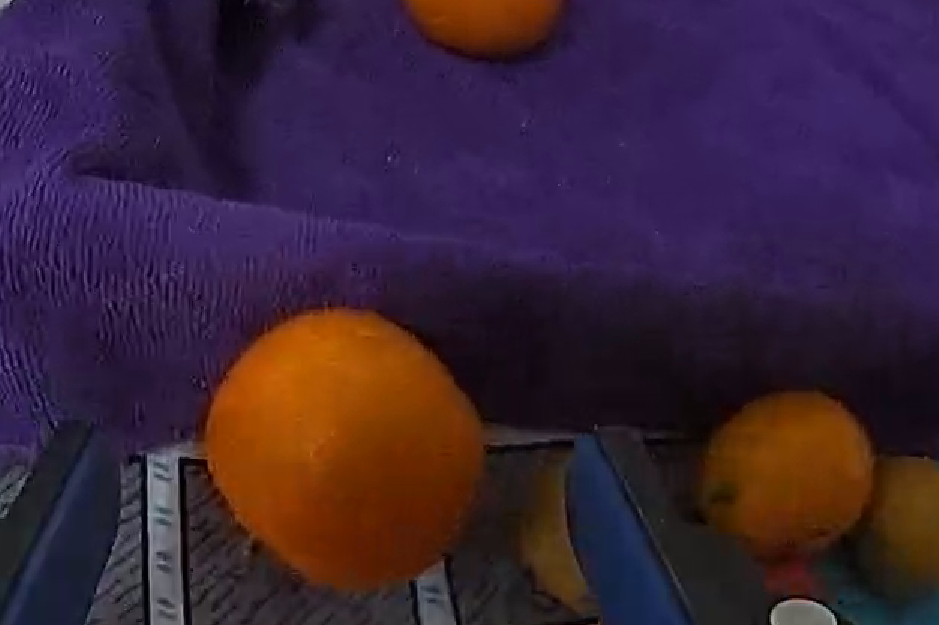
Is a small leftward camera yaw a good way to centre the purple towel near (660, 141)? no
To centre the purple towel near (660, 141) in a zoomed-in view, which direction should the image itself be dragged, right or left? left
